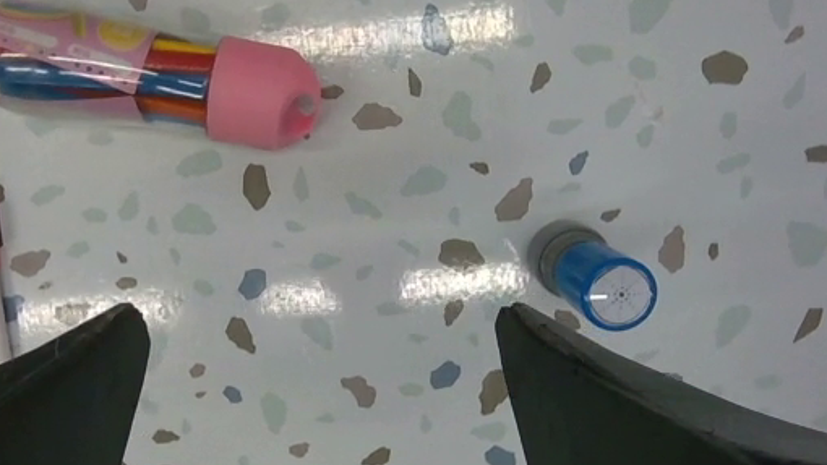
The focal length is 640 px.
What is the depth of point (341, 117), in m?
0.280
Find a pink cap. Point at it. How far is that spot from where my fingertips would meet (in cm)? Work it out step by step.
Where the fingertips would meet: at (319, 316), depth: about 14.9 cm
Pink cap: at (265, 91), depth: about 24.0 cm
Forward = object depth - fingertip depth = 24.0 - 14.9 = 9.1 cm
Right of the fingertips: about -2.1 cm
Down from the fingertips: about -7.4 cm
Straight-line distance = sqrt(forward^2 + right^2 + down^2) = sqrt(9.1^2 + (-2.1)^2 + (-7.4)^2) = 11.9 cm
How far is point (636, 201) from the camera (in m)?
0.281
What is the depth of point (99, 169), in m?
0.291
